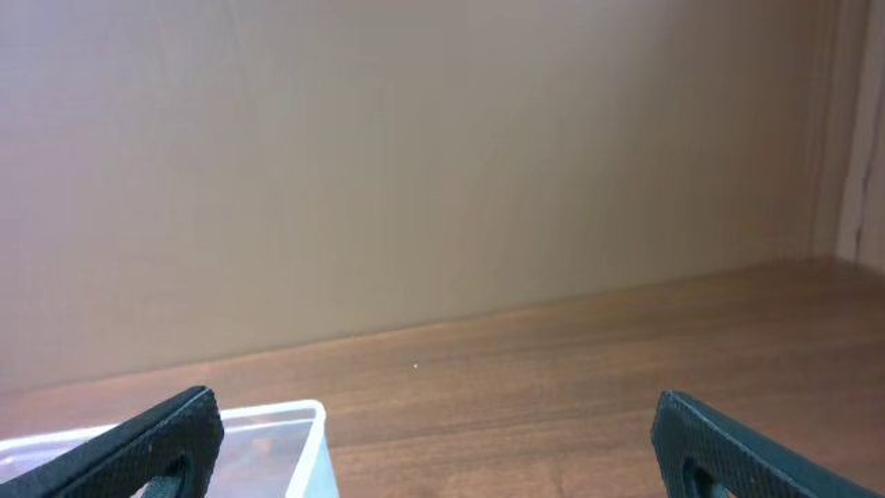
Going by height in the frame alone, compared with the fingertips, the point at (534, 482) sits lower.
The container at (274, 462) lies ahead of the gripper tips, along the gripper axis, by 194 mm.
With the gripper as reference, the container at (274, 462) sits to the left.
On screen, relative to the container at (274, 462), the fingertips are higher.
